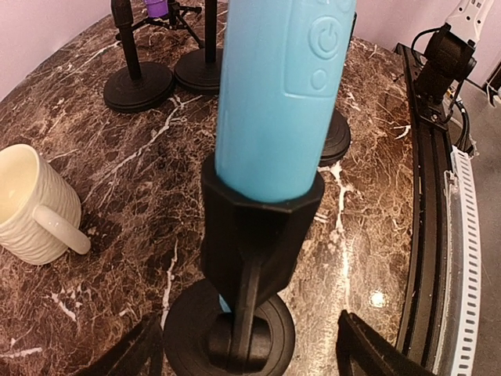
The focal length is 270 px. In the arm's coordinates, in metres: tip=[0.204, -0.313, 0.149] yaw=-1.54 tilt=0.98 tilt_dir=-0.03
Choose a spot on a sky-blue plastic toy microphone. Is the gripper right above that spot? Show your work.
Sky-blue plastic toy microphone: pixel (284, 58)
Spot straight below the gripper: (250, 331)
Gap right in the picture ≈ 0.002 m
Gap up in the picture ≈ 0.050 m
Picture right, in the arm's axes = (cos(yaw), sin(yaw)) = (cos(-1.54), sin(-1.54)) = (0.031, -1.000)
Picture up, in the arm's axes = (-sin(yaw), cos(yaw)) = (1.000, 0.031)
Move = gap right · picture right + gap up · picture up = 0.002 · (0.031, -1.000) + 0.050 · (1.000, 0.031) = (0.050, 0.000) m
Goal = tip + move = (0.204, -0.313) + (0.050, 0.000) = (0.254, -0.313) m
Length of the move = √(0.050² + 0.000²) = 0.050 m
Lined up (within 0.02 m)? 0.050 ≥ 0.02, so no
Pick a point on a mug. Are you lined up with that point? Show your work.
Mug: pixel (41, 211)
Spot straight below the gripper: (250, 331)
Gap right in the picture ≈ -0.164 m
Gap up in the picture ≈ 0.076 m
Picture right, in the arm's axes = (cos(yaw), sin(yaw)) = (cos(-1.54), sin(-1.54)) = (0.031, -1.000)
Picture up, in the arm's axes = (-sin(yaw), cos(yaw)) = (1.000, 0.031)
Move = gap right · picture right + gap up · picture up = -0.164 · (0.031, -1.000) + 0.076 · (1.000, 0.031) = (0.071, 0.166) m
Goal = tip + move = (0.204, -0.313) + (0.071, 0.166) = (0.275, -0.147) m
Length of the move = √(0.071² + 0.166²) = 0.181 m
Lined up (within 0.02 m)? 0.181 ≥ 0.02, so no
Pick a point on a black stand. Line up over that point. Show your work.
Black stand: pixel (138, 88)
Spot straight below the gripper: (250, 331)
Gap right in the picture ≈ -0.139 m
Gap up in the picture ≈ 0.293 m
Picture right, in the arm's axes = (cos(yaw), sin(yaw)) = (cos(-1.54), sin(-1.54)) = (0.031, -1.000)
Picture up, in the arm's axes = (-sin(yaw), cos(yaw)) = (1.000, 0.031)
Move = gap right · picture right + gap up · picture up = -0.139 · (0.031, -1.000) + 0.293 · (1.000, 0.031) = (0.289, 0.148) m
Goal = tip + move = (0.204, -0.313) + (0.289, 0.148) = (0.493, -0.165) m
Length of the move = √(0.289² + 0.148²) = 0.325 m
Lined up already (within 0.02 m)? 0.325 ≥ 0.02, so no
